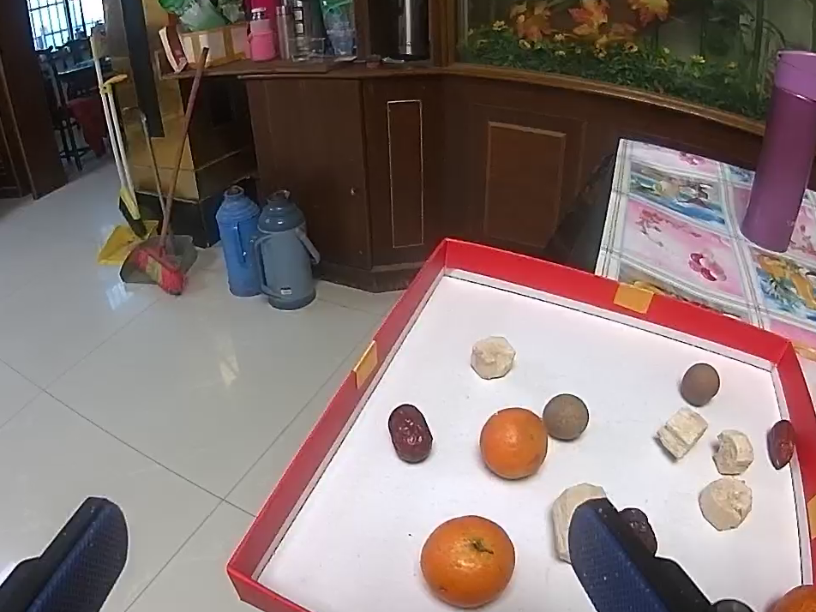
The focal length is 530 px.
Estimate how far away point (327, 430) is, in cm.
23.3
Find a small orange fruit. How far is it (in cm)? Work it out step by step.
Pixel: (513, 442)
Edge pixels: (513, 407), (513, 478)
Apparent span = 478 − 407 = 71 px
Physical span ≈ 3.1 cm
Distance = focal length × physical span ÷ apparent span = 530 × 3.1 ÷ 71 = 23.1 cm
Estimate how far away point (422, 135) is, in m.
1.445
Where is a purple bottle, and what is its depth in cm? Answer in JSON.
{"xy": [784, 187], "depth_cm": 38.2}
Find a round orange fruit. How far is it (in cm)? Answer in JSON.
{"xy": [465, 555], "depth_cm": 17.2}
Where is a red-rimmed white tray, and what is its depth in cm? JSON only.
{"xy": [327, 555], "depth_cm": 20.5}
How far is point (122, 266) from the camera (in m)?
2.060
